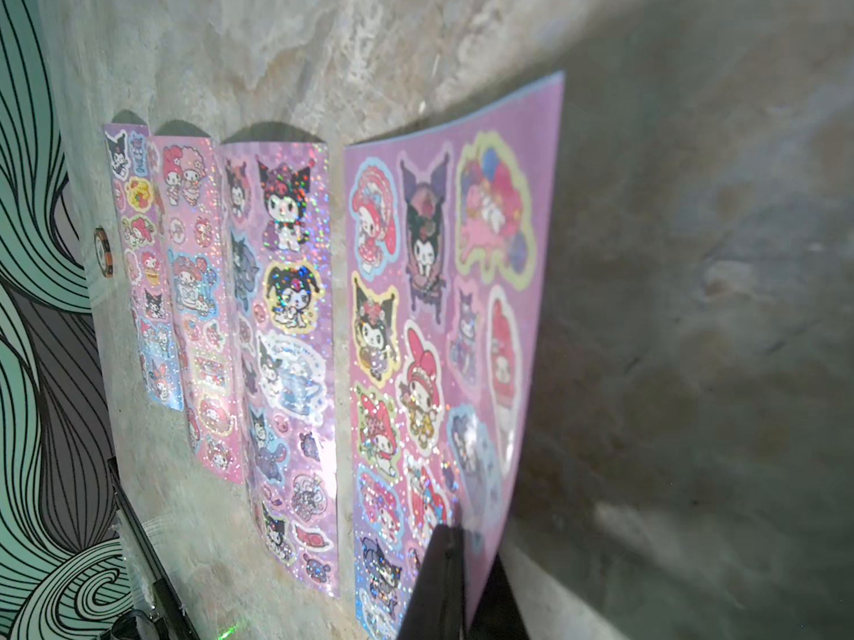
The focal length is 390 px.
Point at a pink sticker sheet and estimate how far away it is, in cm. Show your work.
Position in the image: (131, 153)
Opposite edges: (126, 125), (166, 405)
Apparent size = sqrt((166 - 126)^2 + (405 - 125)^2) = 283 px
Physical size: about 17.3 cm
Depth = focal length * physical size / apparent size = 390 * 17.3 / 283 = 23.8 cm
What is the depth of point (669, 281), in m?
0.064
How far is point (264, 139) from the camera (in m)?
0.125
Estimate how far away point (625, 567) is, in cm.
7.9
